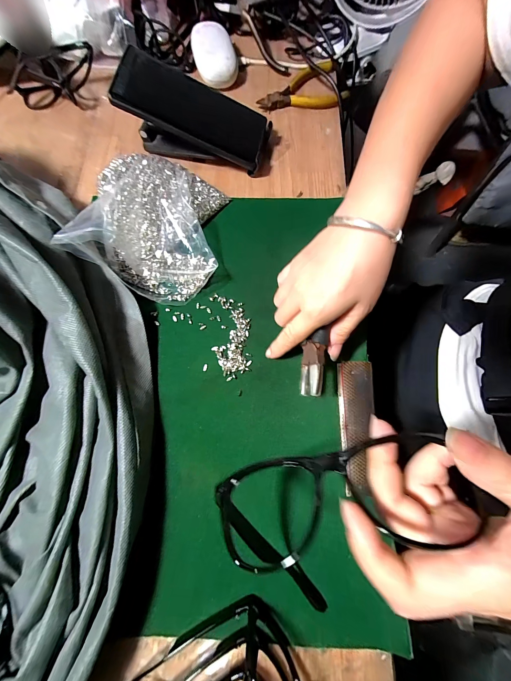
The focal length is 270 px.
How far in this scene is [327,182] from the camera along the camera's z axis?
333 mm

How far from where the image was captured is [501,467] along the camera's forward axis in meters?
0.118

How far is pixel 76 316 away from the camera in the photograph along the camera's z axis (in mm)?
225

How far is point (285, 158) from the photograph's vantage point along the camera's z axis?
13.70 inches

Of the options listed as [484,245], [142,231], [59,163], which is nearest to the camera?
[142,231]

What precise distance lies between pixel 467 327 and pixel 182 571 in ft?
1.188

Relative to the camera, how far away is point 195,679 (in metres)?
0.210

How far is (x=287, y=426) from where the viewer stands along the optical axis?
260 mm

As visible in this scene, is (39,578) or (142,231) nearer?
(39,578)

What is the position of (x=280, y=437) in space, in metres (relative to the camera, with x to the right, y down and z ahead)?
(0.023, 0.092, 0.258)

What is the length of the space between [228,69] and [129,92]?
5.98 inches

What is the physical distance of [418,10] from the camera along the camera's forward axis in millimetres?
372

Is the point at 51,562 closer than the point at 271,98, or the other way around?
the point at 51,562

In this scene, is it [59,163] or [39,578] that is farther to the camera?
[59,163]

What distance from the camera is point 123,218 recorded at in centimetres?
29.7

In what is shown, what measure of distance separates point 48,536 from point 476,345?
427mm

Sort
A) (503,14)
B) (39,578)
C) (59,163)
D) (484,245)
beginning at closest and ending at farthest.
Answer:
(503,14) → (39,578) → (59,163) → (484,245)

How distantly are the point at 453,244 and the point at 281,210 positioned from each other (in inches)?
48.25

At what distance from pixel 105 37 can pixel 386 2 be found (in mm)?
407

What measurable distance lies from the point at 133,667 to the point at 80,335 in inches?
10.33

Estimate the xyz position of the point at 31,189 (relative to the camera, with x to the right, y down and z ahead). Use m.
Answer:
(-0.228, -0.153, 0.278)

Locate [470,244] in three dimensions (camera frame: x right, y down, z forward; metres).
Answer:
(0.933, -0.414, 1.183)

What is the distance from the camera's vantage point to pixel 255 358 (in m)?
0.276
